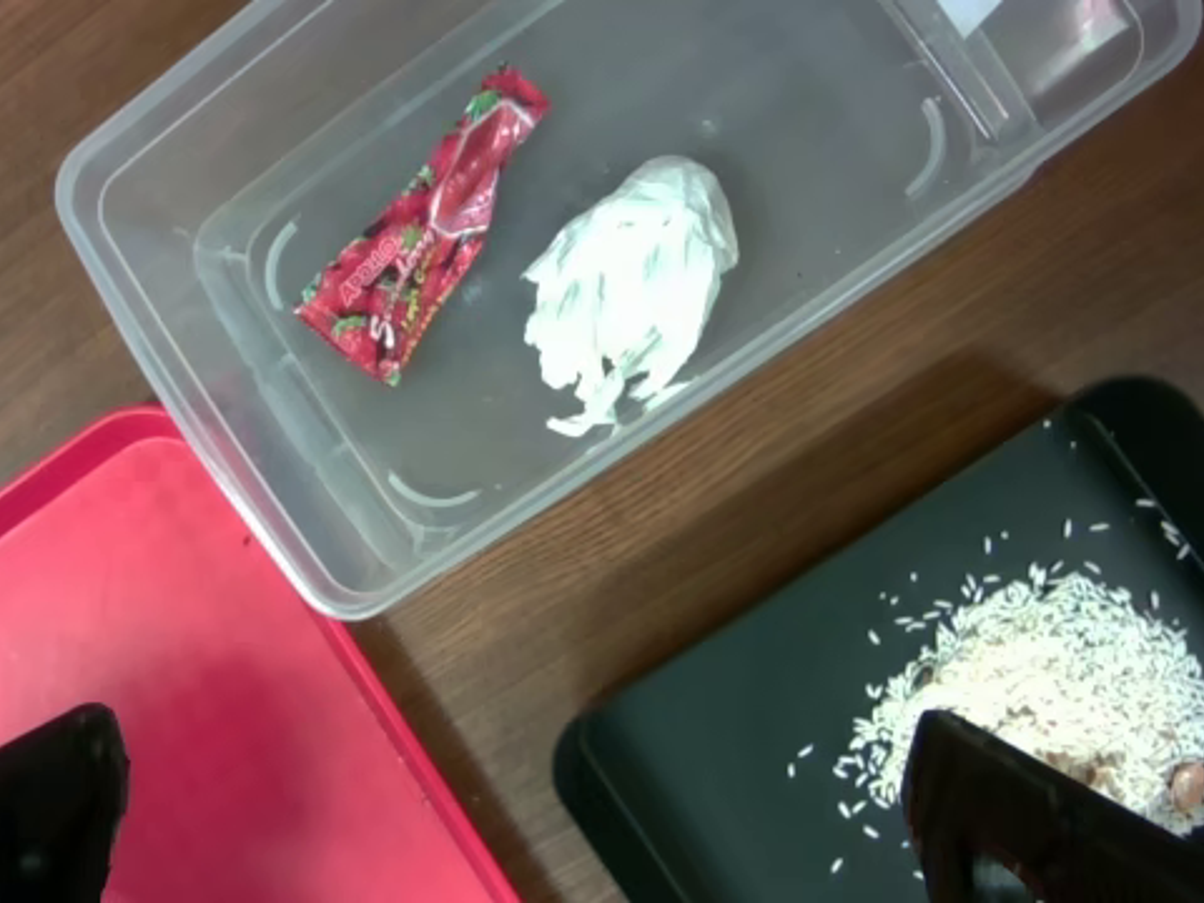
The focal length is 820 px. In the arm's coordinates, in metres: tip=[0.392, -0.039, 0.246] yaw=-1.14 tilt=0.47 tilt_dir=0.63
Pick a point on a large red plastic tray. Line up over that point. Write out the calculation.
Large red plastic tray: pixel (101, 593)
Where the gripper would land: (577, 549)
Gap right in the picture ~ -0.218 m
Gap up in the picture ~ -0.025 m
Picture right, in the arm's axes = (cos(yaw), sin(yaw)) = (cos(-1.14), sin(-1.14)) = (0.418, -0.909)
Picture up, in the arm's axes = (-sin(yaw), cos(yaw)) = (0.909, 0.418)
Move = gap right * picture right + gap up * picture up = -0.218 * (0.418, -0.909) + (-0.025) * (0.909, 0.418) = (-0.114, 0.188) m
New position = tip + move = (0.392, -0.039) + (-0.114, 0.188) = (0.278, 0.149) m
Length of the move = sqrt((-0.114)**2 + 0.188**2) = 0.220 m
Already lined up (within 0.02 m)? 0.220 >= 0.02, so no
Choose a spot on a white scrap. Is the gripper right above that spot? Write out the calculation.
White scrap: pixel (635, 262)
Where the gripper would land: (577, 549)
Gap right in the picture ~ 0.023 m
Gap up in the picture ~ 0.115 m
Picture right, in the arm's axes = (cos(yaw), sin(yaw)) = (cos(-1.14), sin(-1.14)) = (0.418, -0.909)
Picture up, in the arm's axes = (-sin(yaw), cos(yaw)) = (0.909, 0.418)
Move = gap right * picture right + gap up * picture up = 0.023 * (0.418, -0.909) + 0.115 * (0.909, 0.418) = (0.114, 0.027) m
New position = tip + move = (0.392, -0.039) + (0.114, 0.027) = (0.506, -0.012) m
Length of the move = sqrt(0.114**2 + 0.027**2) = 0.117 m
Lined up (within 0.02 m)? 0.117 >= 0.02, so no
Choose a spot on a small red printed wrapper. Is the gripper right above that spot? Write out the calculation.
Small red printed wrapper: pixel (374, 299)
Where the gripper would land: (577, 549)
Gap right in the picture ~ -0.086 m
Gap up in the picture ~ 0.105 m
Picture right, in the arm's axes = (cos(yaw), sin(yaw)) = (cos(-1.14), sin(-1.14)) = (0.418, -0.909)
Picture up, in the arm's axes = (-sin(yaw), cos(yaw)) = (0.909, 0.418)
Move = gap right * picture right + gap up * picture up = -0.086 * (0.418, -0.909) + 0.105 * (0.909, 0.418) = (0.059, 0.122) m
New position = tip + move = (0.392, -0.039) + (0.059, 0.122) = (0.451, 0.083) m
Length of the move = sqrt(0.059**2 + 0.122**2) = 0.136 m
Lined up (within 0.02 m)? 0.136 >= 0.02, so no
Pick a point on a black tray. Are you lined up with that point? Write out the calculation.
Black tray: pixel (708, 829)
Where the gripper would land: (577, 549)
Gap right in the picture ~ 0.056 m
Gap up in the picture ~ -0.116 m
Picture right, in the arm's axes = (cos(yaw), sin(yaw)) = (cos(-1.14), sin(-1.14)) = (0.418, -0.909)
Picture up, in the arm's axes = (-sin(yaw), cos(yaw)) = (0.909, 0.418)
Move = gap right * picture right + gap up * picture up = 0.056 * (0.418, -0.909) + (-0.116) * (0.909, 0.418) = (-0.082, -0.099) m
New position = tip + move = (0.392, -0.039) + (-0.082, -0.099) = (0.310, -0.138) m
Length of the move = sqrt((-0.082)**2 + (-0.099)**2) = 0.129 m
Lined up (within 0.02 m)? 0.129 >= 0.02, so no
